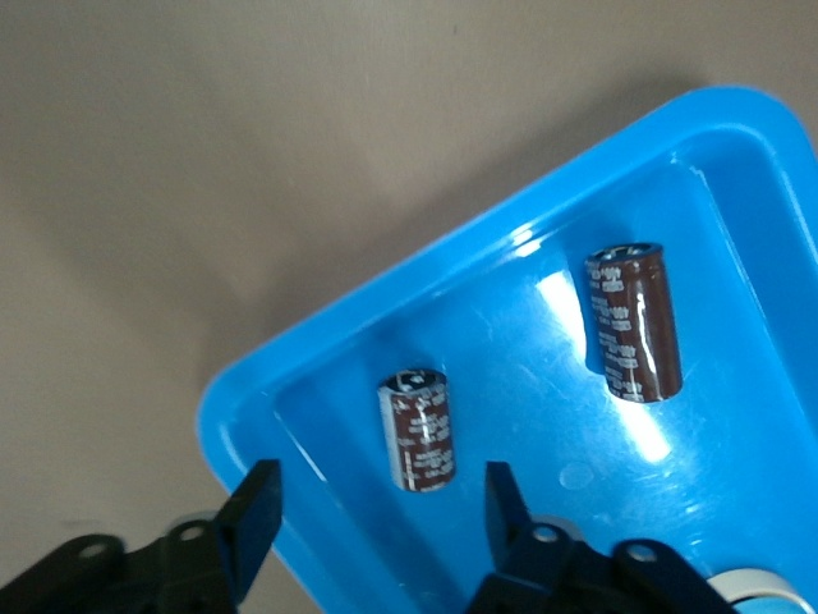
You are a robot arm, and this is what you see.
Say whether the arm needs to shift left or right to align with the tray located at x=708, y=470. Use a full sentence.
To reach the tray, the hand has to go right.

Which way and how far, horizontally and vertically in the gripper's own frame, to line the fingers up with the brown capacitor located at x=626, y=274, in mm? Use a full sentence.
The alignment correction needed for the brown capacitor located at x=626, y=274 in the tool frame is 92 mm right and 74 mm up.

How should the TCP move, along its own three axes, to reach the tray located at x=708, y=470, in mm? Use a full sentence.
The TCP reaches the tray located at x=708, y=470 after a tool-frame translation of 153 mm right, 20 mm down and 72 mm forward.

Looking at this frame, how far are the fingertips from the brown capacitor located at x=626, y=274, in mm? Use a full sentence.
From the fingertips, the distance to the brown capacitor located at x=626, y=274 comes to 122 mm.

